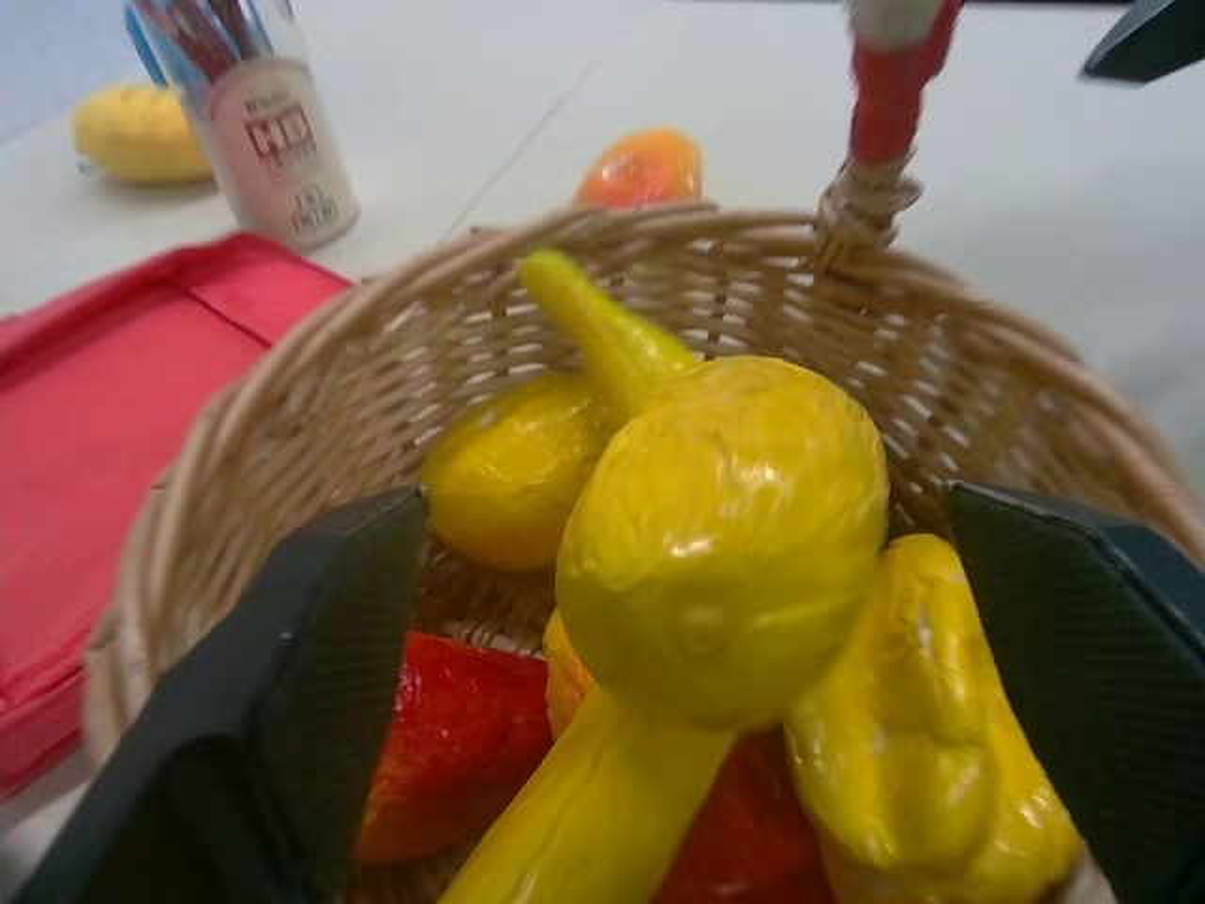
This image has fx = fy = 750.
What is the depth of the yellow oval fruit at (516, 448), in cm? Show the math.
True size ~ 5.8 cm
Edge pixels: (469, 559), (548, 375)
Size in the image = sqrt((548 - 469)**2 + (559 - 375)**2) = 200 px
Distance from the camera = focal length * true size / size in the image = 750 * 5.8 / 200 = 21.8 cm
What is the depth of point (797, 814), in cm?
14.0
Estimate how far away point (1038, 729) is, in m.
0.081
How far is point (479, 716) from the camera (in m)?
0.165
